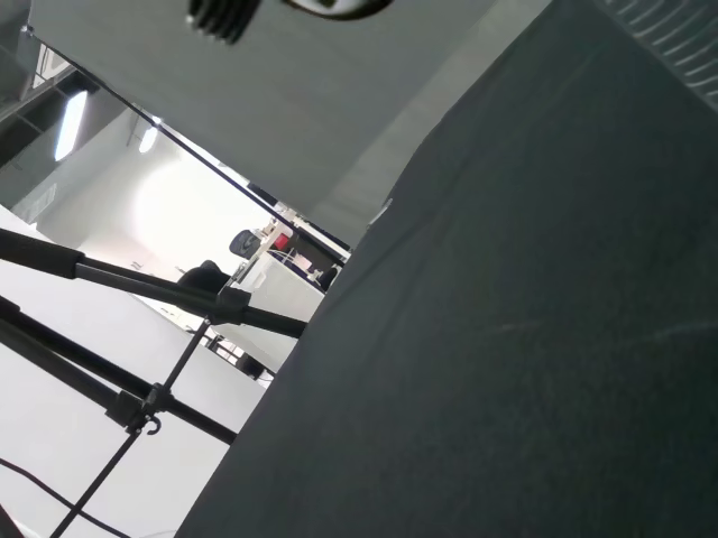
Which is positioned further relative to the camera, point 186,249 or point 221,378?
point 186,249

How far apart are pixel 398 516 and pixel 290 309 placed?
2.21 meters

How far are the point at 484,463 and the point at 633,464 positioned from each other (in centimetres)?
6.0

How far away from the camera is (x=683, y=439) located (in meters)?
0.14

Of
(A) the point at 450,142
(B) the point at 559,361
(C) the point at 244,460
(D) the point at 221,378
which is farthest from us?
(D) the point at 221,378

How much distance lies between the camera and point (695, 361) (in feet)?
0.49

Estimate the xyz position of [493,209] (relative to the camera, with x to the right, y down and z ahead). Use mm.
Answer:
(71, -33, 370)

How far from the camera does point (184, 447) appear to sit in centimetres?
222.1

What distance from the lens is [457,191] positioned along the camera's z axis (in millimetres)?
482

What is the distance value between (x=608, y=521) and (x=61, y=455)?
2.14 m

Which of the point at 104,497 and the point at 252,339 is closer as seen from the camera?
the point at 104,497

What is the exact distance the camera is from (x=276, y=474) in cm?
39.2

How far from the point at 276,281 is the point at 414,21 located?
1.03 meters

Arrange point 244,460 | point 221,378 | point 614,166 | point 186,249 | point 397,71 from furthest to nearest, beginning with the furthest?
point 186,249 → point 221,378 → point 397,71 → point 244,460 → point 614,166

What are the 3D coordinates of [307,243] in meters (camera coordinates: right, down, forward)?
(-0.406, -0.200, 5.134)

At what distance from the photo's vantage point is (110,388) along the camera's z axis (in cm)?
78.6

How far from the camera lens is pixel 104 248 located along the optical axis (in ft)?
20.01

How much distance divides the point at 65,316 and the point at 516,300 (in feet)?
7.61

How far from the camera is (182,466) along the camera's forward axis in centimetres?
218.3

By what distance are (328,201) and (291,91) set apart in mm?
486

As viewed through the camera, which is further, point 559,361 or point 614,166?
point 614,166

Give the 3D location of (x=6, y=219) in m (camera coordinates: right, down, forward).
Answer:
(-1.340, -0.193, 2.607)

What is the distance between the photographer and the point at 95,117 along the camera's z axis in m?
6.45
